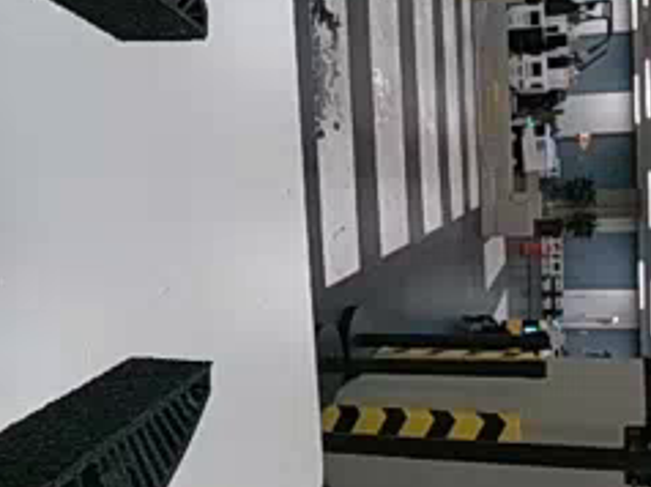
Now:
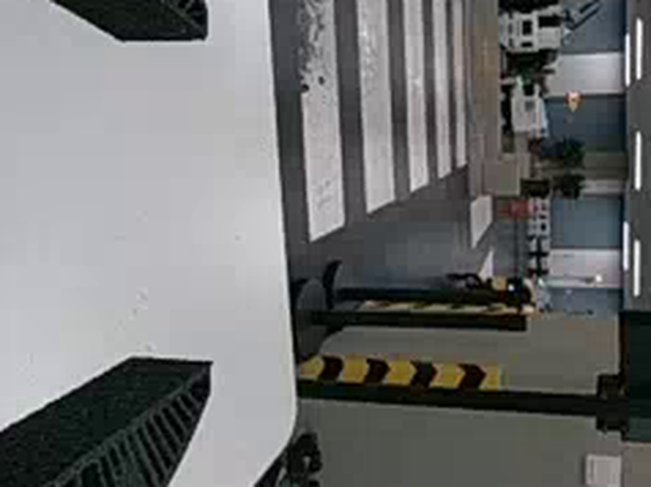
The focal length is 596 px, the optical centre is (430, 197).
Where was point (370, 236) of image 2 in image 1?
[385, 280]
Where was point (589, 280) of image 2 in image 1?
[605, 321]
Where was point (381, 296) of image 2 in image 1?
[397, 342]
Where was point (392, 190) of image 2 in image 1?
[406, 233]
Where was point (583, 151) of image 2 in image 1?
[595, 190]
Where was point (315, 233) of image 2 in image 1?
[331, 279]
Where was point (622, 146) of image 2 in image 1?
[633, 184]
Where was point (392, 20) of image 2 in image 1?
[405, 65]
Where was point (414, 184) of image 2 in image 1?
[428, 227]
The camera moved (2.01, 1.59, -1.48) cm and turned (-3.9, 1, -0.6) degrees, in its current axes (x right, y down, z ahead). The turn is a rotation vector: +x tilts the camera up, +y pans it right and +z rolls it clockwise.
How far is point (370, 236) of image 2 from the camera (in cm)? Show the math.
Match in image 1: (385, 280)
Lens distortion: small
Corrected for the turn = (385, 280) rotated by (3.9, -1, 0.6) degrees = (374, 239)
Shift in x = 374 − 370 = 4 px, too small to triangulate
Depth by eye ≈ 325.0 cm
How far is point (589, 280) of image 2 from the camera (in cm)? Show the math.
Match in image 1: (605, 321)
Lens distortion: small
Corrected for the turn = (605, 321) rotated by (3.9, -1, 0.6) degrees = (591, 280)
Shift in x = 591 − 589 = 2 px, too small to triangulate
Depth by eye ≈ 1221.6 cm
